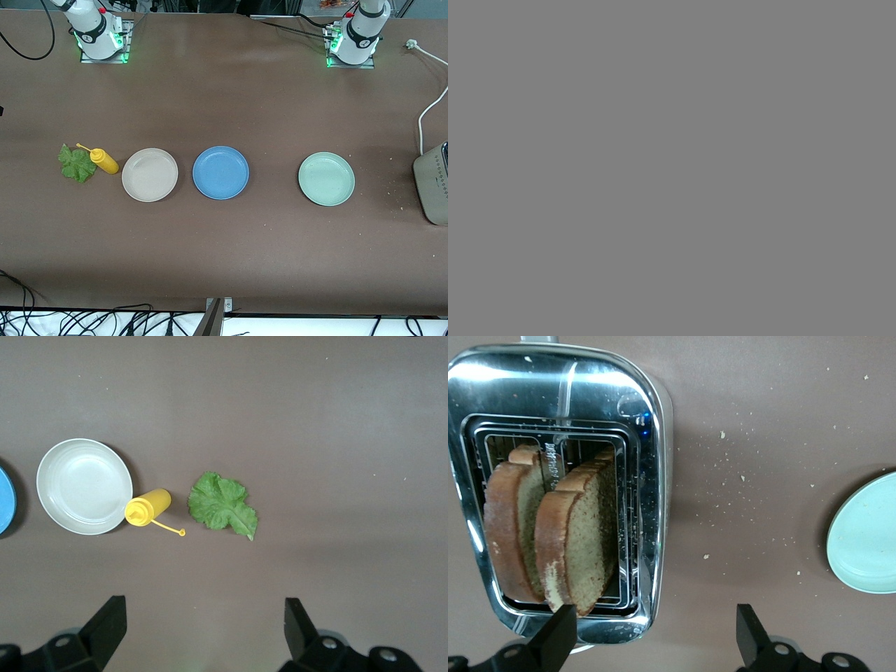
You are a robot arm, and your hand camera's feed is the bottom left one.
[request] Figure out if the end effector must move up or down in its own image frame to point at the lettuce leaf at pixel column 223, row 505. Use a full sentence.
[reply] Aiming the end effector at the lettuce leaf at pixel column 223, row 505 requires, in the camera image, a move up.
[request] Does the TCP fall short of the lettuce leaf at pixel column 223, row 505 after 300 mm along its heading?
[reply] Yes.
[request] Relative to my gripper, is the lettuce leaf at pixel column 223, row 505 on the left or the right? Use a full sentence.
[reply] For alignment with the lettuce leaf at pixel column 223, row 505, the direction of travel is right.
